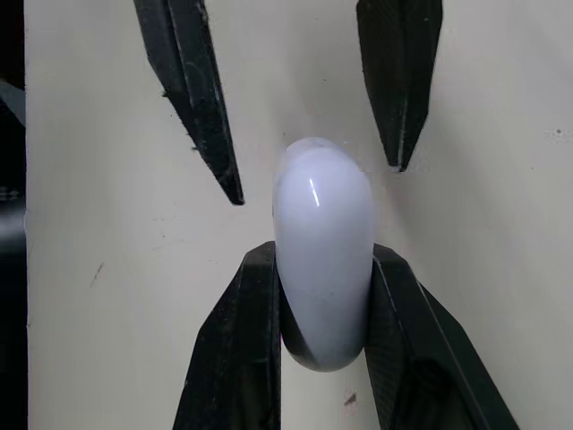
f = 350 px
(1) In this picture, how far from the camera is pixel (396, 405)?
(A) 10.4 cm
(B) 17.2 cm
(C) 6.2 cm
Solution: C
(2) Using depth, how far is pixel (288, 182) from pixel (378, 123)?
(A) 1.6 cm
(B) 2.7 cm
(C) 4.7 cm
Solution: C
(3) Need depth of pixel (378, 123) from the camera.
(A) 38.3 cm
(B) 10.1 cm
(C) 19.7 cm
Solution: B
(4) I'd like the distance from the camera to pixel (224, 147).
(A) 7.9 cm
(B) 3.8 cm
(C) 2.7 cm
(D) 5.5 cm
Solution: A
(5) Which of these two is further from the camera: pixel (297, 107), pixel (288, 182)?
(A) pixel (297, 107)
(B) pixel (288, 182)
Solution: A
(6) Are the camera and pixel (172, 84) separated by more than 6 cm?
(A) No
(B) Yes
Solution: B
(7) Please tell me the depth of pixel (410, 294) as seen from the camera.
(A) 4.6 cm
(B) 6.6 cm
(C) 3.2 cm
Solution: B
